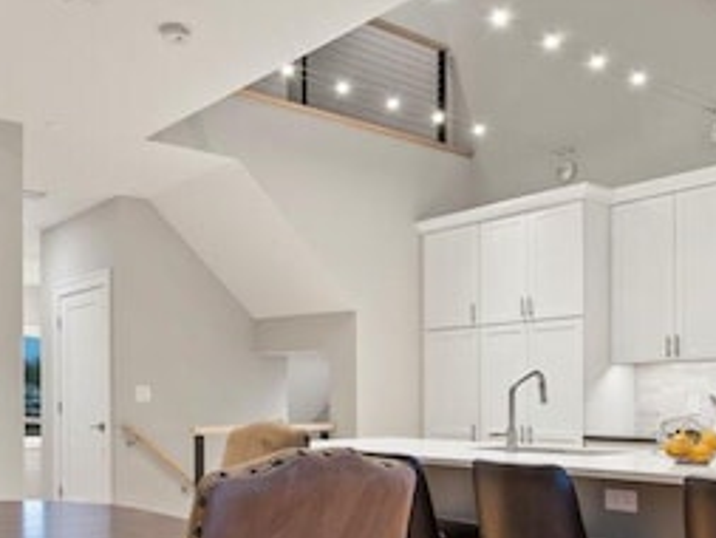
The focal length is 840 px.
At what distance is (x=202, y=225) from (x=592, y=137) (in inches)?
113

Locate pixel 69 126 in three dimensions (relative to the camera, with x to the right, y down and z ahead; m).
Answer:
(-1.61, -0.77, 4.65)

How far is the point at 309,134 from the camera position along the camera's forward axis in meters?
5.84

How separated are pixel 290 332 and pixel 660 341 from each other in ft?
8.61

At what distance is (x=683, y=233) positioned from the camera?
18.0 ft

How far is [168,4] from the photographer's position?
334 centimetres

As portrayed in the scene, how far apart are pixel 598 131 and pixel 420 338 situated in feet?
6.26

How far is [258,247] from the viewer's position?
604 centimetres

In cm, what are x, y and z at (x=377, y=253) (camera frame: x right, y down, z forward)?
(12, -8, 617)

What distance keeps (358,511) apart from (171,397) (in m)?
5.32

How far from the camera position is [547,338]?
5.67 m

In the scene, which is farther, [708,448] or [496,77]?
[496,77]

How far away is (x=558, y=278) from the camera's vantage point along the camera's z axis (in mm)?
5679

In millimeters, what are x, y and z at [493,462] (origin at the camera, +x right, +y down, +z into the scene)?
(462, 680, 2885)

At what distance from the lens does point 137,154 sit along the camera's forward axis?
5210 millimetres

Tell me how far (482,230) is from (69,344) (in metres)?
3.37

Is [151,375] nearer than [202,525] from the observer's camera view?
No

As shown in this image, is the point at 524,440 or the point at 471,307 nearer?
the point at 524,440

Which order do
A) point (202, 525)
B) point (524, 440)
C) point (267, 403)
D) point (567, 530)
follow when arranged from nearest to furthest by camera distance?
point (202, 525), point (567, 530), point (524, 440), point (267, 403)

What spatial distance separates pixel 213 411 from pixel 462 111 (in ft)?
10.3

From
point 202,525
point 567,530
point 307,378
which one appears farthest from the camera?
point 307,378

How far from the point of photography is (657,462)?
9.86 ft

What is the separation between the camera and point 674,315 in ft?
17.8
